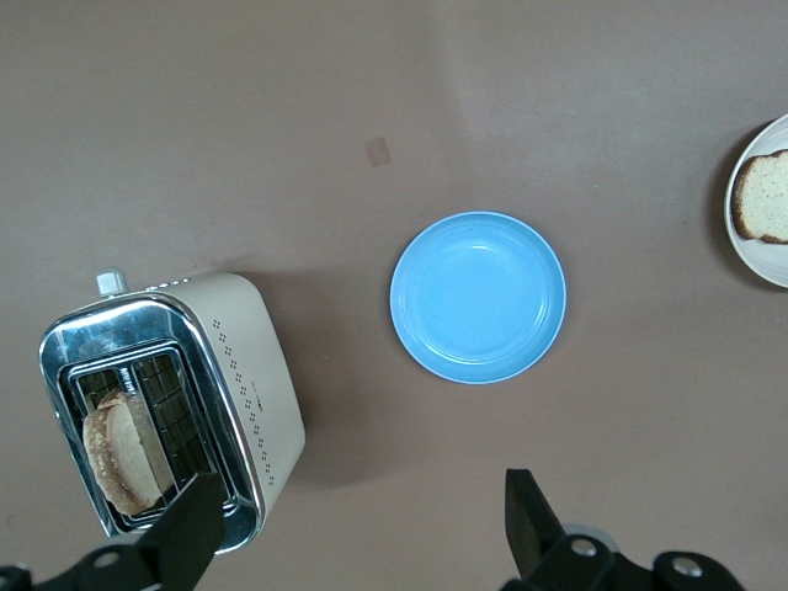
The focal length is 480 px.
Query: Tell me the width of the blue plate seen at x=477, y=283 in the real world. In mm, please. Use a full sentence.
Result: The real-world width of the blue plate seen at x=477, y=283 is close to 200 mm.
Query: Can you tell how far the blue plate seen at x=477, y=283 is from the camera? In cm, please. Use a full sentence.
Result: The blue plate seen at x=477, y=283 lies at roughly 55.6 cm from the camera.
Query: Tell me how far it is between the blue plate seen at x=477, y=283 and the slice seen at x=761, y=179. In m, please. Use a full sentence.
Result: From the blue plate seen at x=477, y=283 to the slice seen at x=761, y=179 it is 0.328 m.
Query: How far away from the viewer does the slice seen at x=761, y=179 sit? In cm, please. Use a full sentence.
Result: The estimated depth of the slice seen at x=761, y=179 from the camera is 51.7 cm.
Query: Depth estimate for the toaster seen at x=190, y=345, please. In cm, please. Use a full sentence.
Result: The camera is separated from the toaster seen at x=190, y=345 by 40.0 cm.
